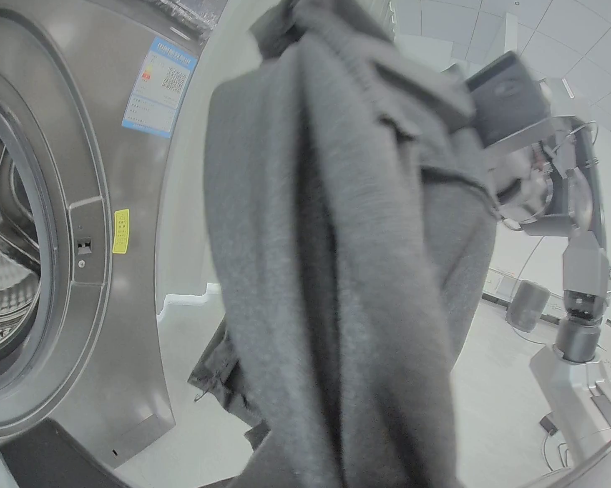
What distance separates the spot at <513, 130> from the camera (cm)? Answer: 5.9 centimetres
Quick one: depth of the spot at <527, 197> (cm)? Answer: 10.1 centimetres
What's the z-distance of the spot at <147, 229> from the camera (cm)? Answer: 26.1 centimetres
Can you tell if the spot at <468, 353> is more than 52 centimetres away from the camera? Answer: yep
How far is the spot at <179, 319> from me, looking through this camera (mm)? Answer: 788 millimetres
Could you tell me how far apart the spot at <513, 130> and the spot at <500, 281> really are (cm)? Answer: 272.2 centimetres
